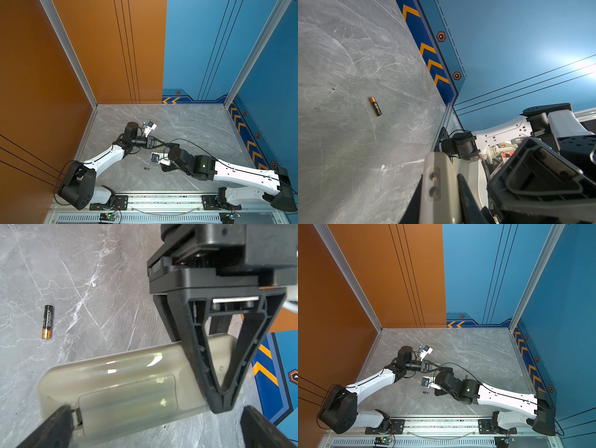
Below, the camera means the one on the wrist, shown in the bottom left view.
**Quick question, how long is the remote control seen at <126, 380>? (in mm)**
My estimate is 87 mm.

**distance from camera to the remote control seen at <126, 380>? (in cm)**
It's about 10.3 cm away.

